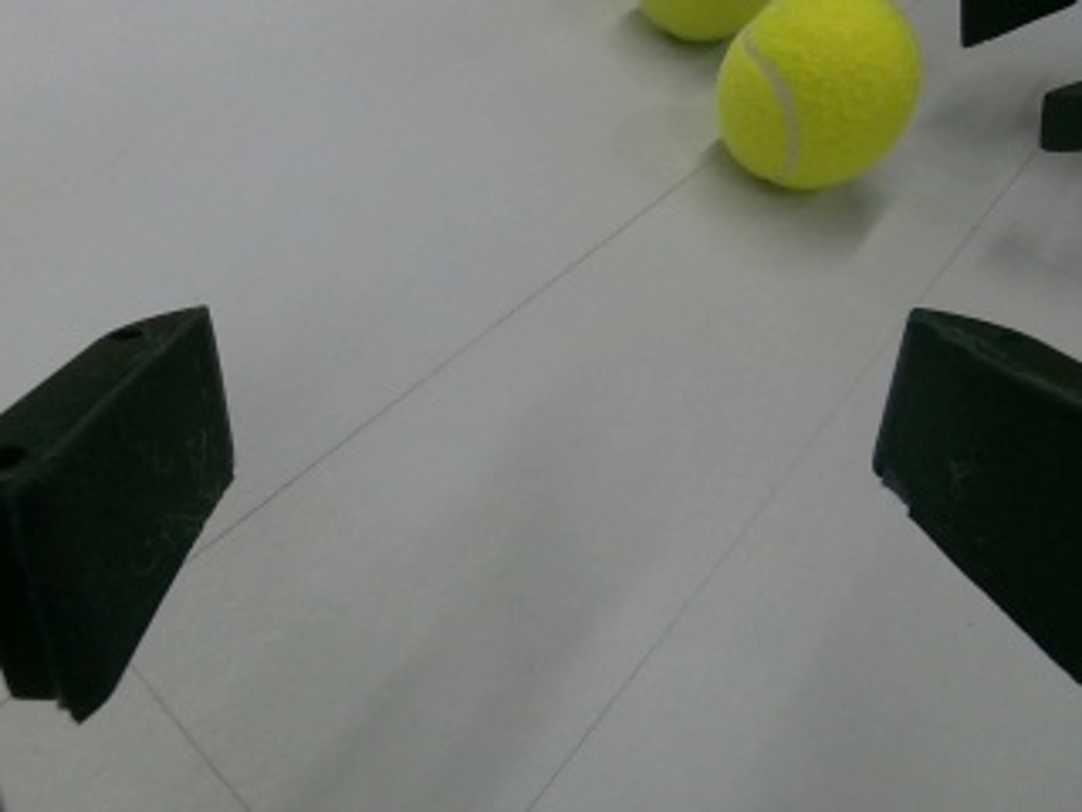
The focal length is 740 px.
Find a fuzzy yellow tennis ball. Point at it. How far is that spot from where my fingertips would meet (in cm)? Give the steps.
Where the fingertips would meet: at (539, 374), depth ≈ 10.8 cm
Fuzzy yellow tennis ball: at (819, 82), depth ≈ 23.1 cm
Ahead = object depth - fingertip depth = 23.1 - 10.8 = 12.3 cm
Right of the fingertips ≈ 9.4 cm
Down from the fingertips ≈ -9.8 cm
Total distance = √(ahead² + right² + down²) = √(12.3² + 9.4² + (-9.8)²) = 18.3 cm
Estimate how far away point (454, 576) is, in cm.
17.4
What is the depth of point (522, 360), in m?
0.215
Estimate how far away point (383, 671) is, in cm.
15.9
